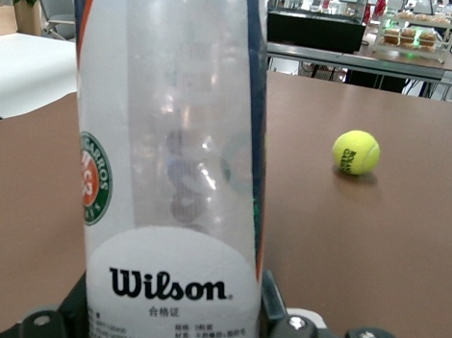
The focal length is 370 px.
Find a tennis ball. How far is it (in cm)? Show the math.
Pixel: (355, 148)
Opposite edges: (333, 152), (379, 152)
Span in pixels = 379 - 333 = 46 px
True span ≈ 6.6 cm
Depth = focal length × true span / span in pixels = 370 × 6.6 / 46 = 53.1 cm
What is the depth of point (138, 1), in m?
0.099
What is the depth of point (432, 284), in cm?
38.0
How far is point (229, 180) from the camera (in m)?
0.106
